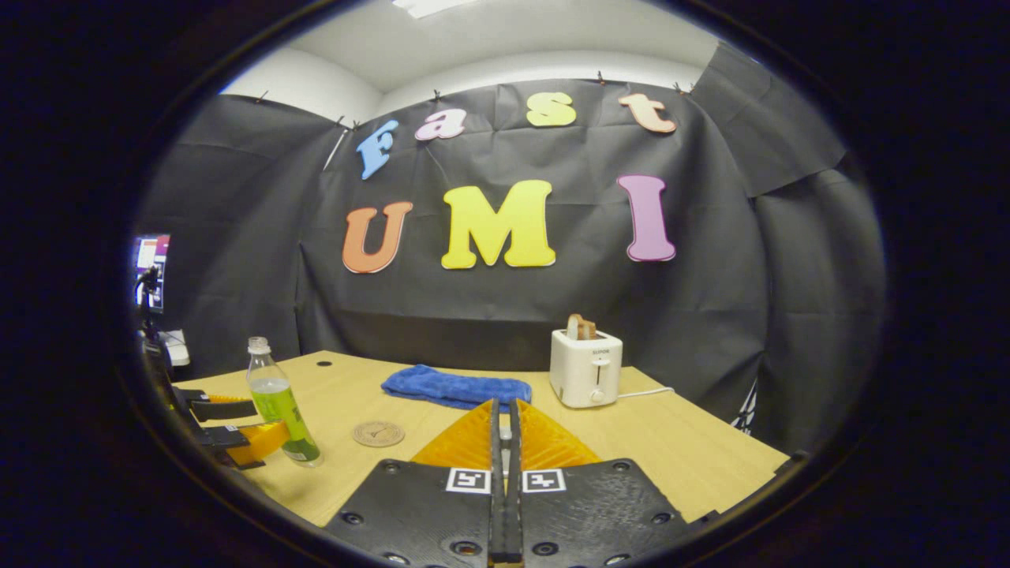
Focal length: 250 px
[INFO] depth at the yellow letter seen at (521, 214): 747 mm
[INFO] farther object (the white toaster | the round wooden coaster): the white toaster
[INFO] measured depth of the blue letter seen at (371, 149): 928 mm
